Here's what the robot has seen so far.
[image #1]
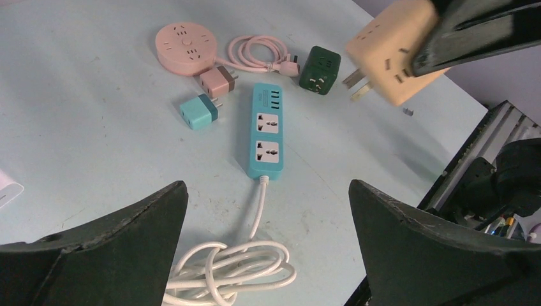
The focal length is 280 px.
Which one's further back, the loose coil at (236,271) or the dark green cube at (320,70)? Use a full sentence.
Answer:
Depth comparison of the loose coil at (236,271) and the dark green cube at (320,70): the farther is the dark green cube.
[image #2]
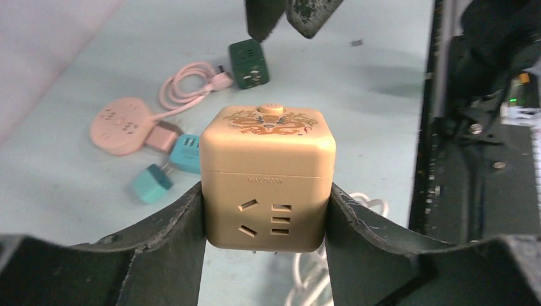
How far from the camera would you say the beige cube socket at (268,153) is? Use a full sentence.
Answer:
In this image, the depth of the beige cube socket at (268,153) is roughly 0.107m.
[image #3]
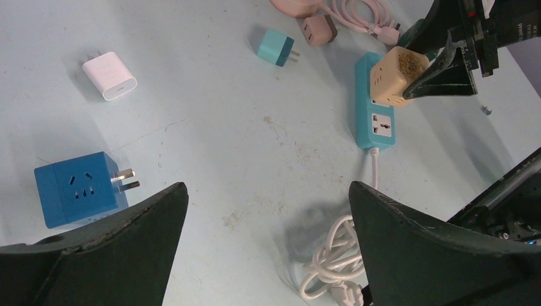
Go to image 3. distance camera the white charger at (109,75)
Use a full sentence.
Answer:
From the lens, the white charger at (109,75) is about 0.322m away.
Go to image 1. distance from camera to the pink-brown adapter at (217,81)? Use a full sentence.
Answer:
The pink-brown adapter at (217,81) lies at roughly 0.442m from the camera.
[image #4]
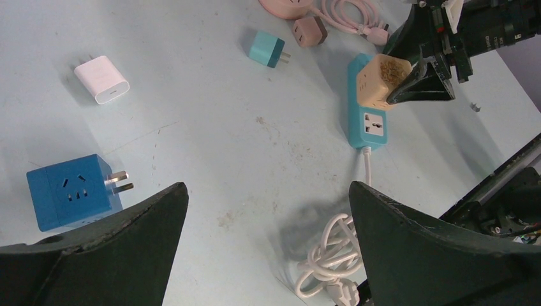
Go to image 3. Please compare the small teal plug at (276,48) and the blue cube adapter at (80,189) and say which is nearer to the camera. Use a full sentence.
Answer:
Looking at the small teal plug at (276,48) and the blue cube adapter at (80,189), what sits nearer the lens is the blue cube adapter.
